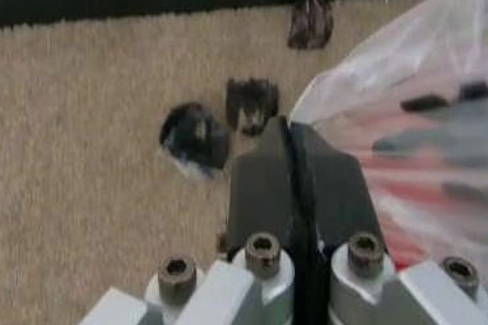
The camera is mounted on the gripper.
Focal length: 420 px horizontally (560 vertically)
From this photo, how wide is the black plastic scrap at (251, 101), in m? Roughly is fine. 0.06 m
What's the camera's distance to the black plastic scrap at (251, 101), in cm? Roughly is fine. 50 cm
